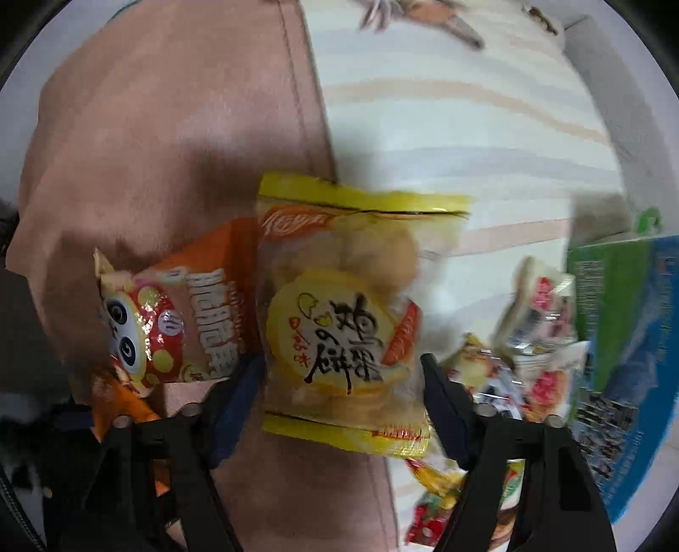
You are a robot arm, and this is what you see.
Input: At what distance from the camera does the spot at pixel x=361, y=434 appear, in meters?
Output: 0.104 meters
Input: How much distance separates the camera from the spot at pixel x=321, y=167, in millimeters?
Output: 119 millimeters
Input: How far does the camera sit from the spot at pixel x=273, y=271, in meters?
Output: 0.106 meters
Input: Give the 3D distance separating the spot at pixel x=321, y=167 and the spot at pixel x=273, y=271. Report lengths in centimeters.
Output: 5.7 centimeters
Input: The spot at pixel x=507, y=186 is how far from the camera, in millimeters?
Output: 126 millimeters
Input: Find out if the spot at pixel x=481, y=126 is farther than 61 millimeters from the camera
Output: yes
